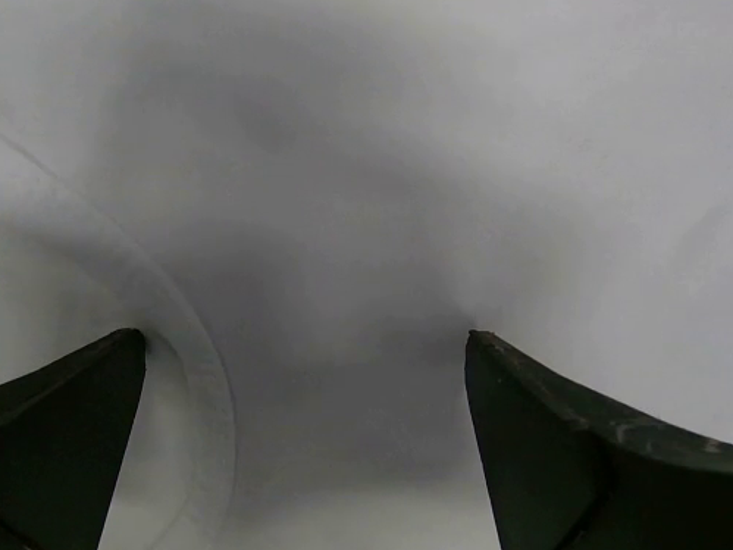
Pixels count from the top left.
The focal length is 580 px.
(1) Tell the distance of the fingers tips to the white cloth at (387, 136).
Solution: ~5.6 centimeters.
